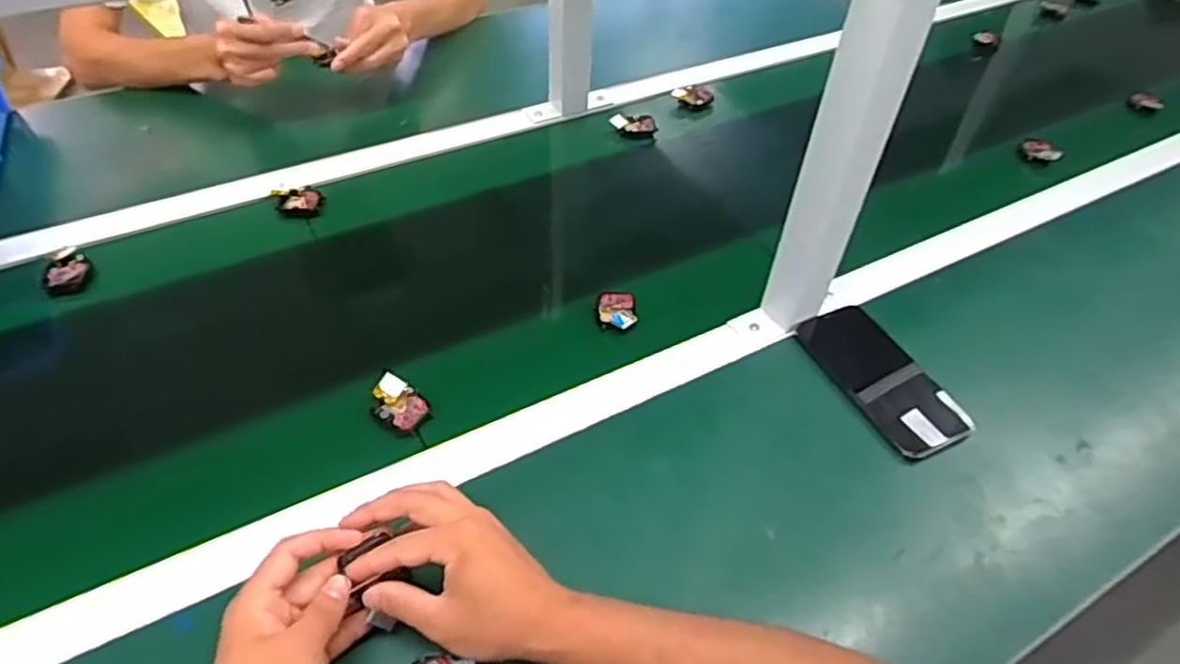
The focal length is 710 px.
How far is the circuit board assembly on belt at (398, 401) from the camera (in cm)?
59.1
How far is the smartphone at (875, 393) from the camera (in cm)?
63.8
